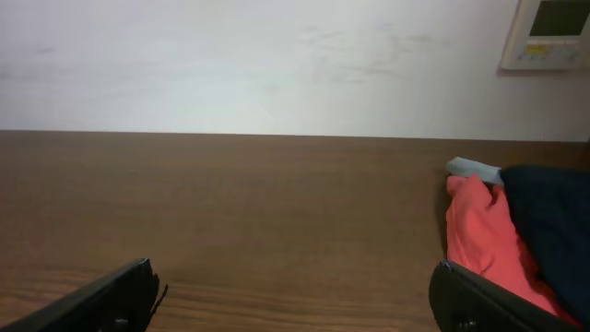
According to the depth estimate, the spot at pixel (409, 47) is 0.535m from the camera.
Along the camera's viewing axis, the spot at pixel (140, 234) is 0.368m out.
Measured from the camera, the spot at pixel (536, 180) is 0.358m away.
